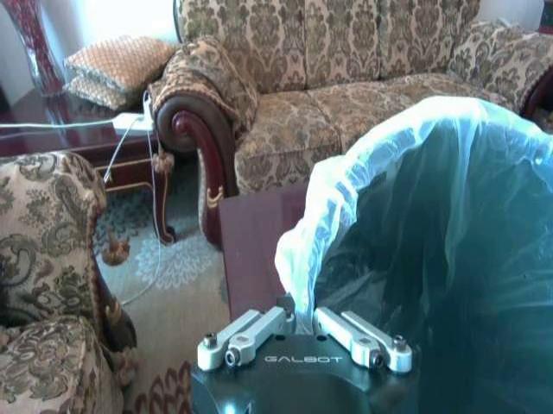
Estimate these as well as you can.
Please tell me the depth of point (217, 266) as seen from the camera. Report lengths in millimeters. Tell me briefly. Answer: Point (217, 266) sits 1401 mm from the camera.
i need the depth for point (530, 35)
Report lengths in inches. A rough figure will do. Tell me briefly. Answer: The distance from the camera to point (530, 35) is 62 in.
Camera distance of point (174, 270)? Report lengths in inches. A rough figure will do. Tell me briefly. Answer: Point (174, 270) lies at roughly 55 in from the camera.
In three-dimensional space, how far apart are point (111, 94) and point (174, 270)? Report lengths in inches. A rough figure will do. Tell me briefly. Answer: The segment joining point (111, 94) and point (174, 270) has a length of 29 in.
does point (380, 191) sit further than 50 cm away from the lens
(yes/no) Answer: No.
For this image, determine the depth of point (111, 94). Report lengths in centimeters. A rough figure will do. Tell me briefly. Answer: Relative to the camera, point (111, 94) sits at a depth of 140 cm.
